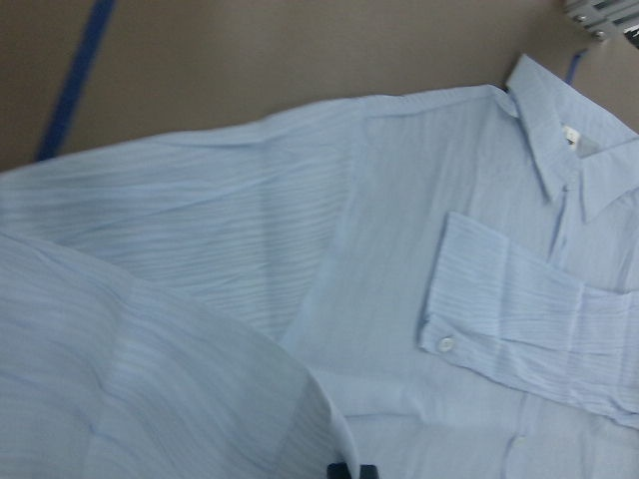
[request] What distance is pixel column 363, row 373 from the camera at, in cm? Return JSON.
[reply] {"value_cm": 34.2}
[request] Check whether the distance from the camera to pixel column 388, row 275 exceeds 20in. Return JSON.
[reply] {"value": false}
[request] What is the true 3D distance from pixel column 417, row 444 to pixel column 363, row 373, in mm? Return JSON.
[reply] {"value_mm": 82}
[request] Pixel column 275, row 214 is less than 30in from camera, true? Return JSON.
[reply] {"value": true}
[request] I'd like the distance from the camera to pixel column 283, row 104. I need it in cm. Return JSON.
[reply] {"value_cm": 31.3}
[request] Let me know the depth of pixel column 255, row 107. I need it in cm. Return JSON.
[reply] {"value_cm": 30.4}
